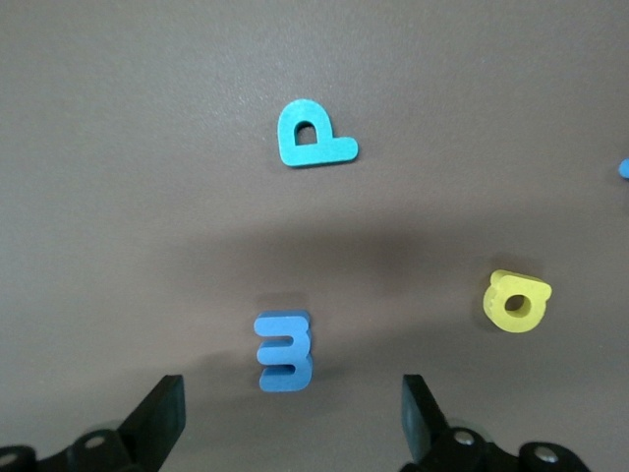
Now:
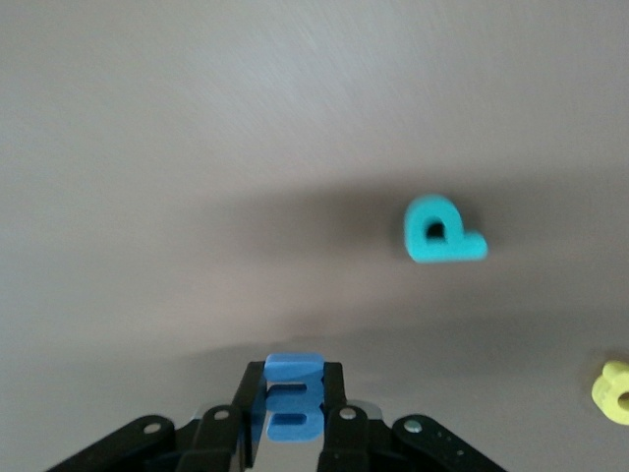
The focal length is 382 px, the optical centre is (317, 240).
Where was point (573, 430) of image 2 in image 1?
[470, 348]
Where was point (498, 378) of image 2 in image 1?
[391, 296]
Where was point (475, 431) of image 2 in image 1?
[374, 358]
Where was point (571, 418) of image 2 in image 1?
[467, 335]
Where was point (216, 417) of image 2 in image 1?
on the gripper
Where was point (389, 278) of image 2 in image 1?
[269, 193]
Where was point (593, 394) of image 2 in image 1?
[484, 306]
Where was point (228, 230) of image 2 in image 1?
[99, 149]
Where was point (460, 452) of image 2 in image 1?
on the gripper
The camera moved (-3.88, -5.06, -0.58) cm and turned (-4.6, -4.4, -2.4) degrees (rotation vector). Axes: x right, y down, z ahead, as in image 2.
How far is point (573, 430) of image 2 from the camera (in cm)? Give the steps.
Same point in image 1: (470, 348)
Lens distortion: small
With the camera's turn undone = (470, 348) rotated by (4.6, 4.4, 2.4) degrees = (498, 326)
Disparity in y = 326 − 430 = -104 px
Pixels from centre = 326 − 240 = 86 px
Depth = (focal length × move down − pixels from centre × move ahead) ÷ disparity = (382 × (-5.06) − 86 × (-0.58)) ÷ (-104) = (-1932.92 − (-49.88)) ÷ (-104) = -1883.04 ÷ (-104) = 18.1 cm
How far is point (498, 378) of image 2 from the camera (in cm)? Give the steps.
Same point in image 1: (391, 296)
Lens distortion: small
With the camera's turn undone = (391, 296) rotated by (4.6, 4.4, 2.4) degrees = (419, 269)
Disparity in y = 269 − 378 = -109 px
Pixels from centre = 269 − 240 = 29 px
Depth = (focal length × move down − pixels from centre × move ahead) ÷ disparity = (382 × (-5.06) − 29 × (-0.58)) ÷ (-109) = (-1932.92 − (-16.82)) ÷ (-109) = -1916.1 ÷ (-109) = 17.6 cm
